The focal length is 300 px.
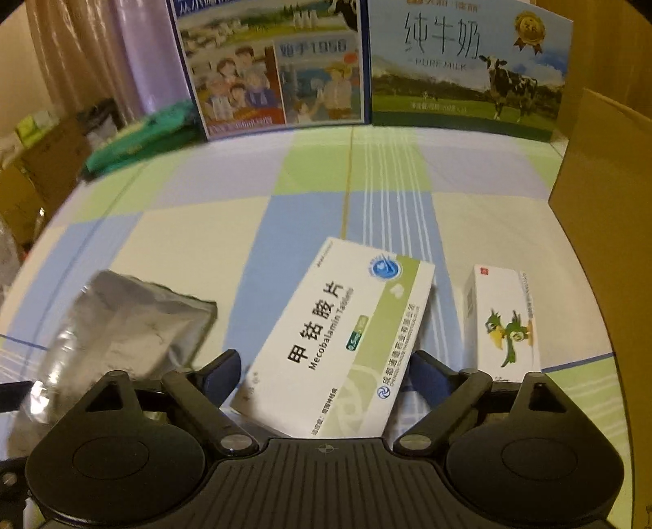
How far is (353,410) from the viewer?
11.2 centimetres

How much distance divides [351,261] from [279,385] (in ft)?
0.236

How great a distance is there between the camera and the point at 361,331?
0.431ft

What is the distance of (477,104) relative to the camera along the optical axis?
30.2 centimetres

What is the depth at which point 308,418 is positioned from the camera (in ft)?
0.363

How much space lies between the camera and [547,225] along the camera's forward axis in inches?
8.65

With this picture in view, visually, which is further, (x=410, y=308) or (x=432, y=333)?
(x=432, y=333)

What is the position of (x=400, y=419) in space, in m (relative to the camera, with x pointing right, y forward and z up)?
(0.038, 0.140, -0.070)

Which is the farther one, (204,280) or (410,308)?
(204,280)

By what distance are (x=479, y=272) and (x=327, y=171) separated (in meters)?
0.184

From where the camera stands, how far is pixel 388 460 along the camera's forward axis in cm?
5.3

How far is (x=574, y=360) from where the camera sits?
0.145m

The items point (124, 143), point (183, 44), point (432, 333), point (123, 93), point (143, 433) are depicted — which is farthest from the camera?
point (123, 93)

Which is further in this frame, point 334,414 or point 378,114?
point 378,114

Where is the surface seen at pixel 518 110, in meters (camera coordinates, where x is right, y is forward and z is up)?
(0.254, 0.293, 0.224)

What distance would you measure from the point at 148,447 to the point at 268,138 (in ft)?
1.205

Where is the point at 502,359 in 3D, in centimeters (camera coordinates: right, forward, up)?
(8.8, 12.9, -3.9)

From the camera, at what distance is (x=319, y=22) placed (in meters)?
0.243

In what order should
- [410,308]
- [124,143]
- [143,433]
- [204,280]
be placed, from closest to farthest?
[143,433], [410,308], [204,280], [124,143]

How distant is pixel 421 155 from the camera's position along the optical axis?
0.972 feet

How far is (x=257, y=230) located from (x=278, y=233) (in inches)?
0.75

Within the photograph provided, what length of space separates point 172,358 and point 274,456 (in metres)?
0.128

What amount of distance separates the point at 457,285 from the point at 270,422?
0.147 meters
